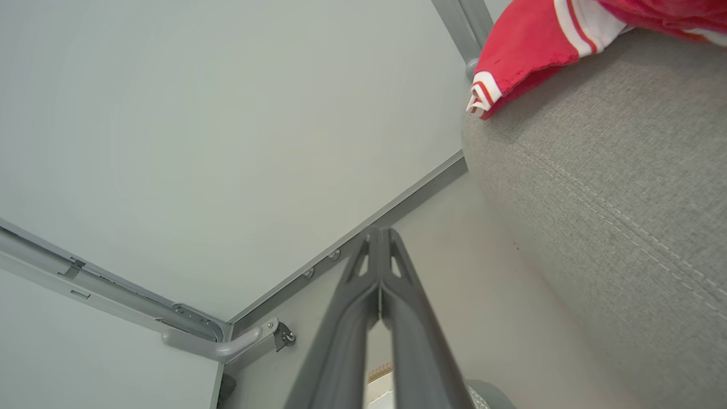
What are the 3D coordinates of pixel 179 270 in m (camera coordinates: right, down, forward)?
(-0.508, 0.183, 0.850)

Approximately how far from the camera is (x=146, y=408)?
2.125ft

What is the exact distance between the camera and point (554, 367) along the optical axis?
1.425 feet

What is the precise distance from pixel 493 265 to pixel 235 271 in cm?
68.1

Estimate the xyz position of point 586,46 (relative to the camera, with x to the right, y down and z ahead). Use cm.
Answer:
(16.0, -11.3, 22.6)

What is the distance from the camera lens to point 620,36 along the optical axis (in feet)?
0.78

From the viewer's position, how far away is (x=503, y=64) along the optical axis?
0.26 meters

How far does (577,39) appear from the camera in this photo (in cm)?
23.1

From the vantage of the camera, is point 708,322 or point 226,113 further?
point 226,113

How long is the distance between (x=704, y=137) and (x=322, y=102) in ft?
1.94

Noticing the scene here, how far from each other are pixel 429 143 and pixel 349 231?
309mm

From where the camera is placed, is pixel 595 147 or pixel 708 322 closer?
pixel 708 322

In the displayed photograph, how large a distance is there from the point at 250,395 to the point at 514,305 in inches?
29.63

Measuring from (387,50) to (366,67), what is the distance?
5.0 cm

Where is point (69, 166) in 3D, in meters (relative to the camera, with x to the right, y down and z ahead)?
(-0.613, -0.080, 0.652)

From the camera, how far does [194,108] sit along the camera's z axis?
0.64m

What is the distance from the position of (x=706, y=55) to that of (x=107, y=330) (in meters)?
1.02

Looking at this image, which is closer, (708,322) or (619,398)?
(708,322)

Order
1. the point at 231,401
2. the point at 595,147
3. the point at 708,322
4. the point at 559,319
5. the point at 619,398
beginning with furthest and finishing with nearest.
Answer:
the point at 231,401
the point at 559,319
the point at 619,398
the point at 595,147
the point at 708,322

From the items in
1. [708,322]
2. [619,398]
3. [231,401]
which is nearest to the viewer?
[708,322]

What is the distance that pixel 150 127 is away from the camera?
64.1 centimetres

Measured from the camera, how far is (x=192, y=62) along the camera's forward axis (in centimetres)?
59.2

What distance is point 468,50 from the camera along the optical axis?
641 mm
